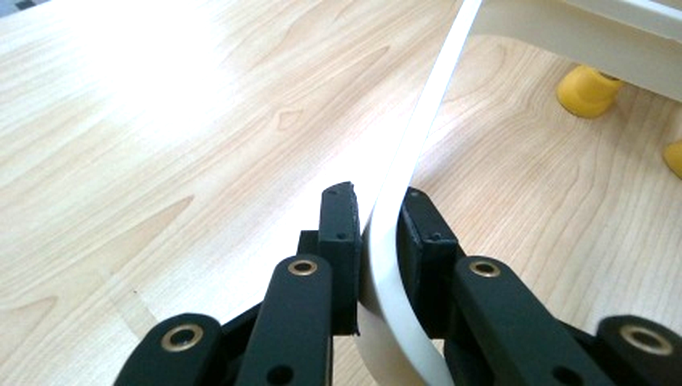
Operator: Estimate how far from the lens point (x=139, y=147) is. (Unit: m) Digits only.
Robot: 0.193
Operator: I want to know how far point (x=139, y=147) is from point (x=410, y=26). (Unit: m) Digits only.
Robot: 0.213
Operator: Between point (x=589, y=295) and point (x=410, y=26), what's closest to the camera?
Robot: point (x=589, y=295)
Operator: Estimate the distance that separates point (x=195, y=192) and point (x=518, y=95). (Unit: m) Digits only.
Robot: 0.225
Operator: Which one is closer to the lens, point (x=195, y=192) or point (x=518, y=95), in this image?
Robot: point (x=195, y=192)
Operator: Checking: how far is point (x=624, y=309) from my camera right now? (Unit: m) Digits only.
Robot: 0.178
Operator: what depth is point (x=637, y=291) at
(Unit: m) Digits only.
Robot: 0.184
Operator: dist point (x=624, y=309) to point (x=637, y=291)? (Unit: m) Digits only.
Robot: 0.015
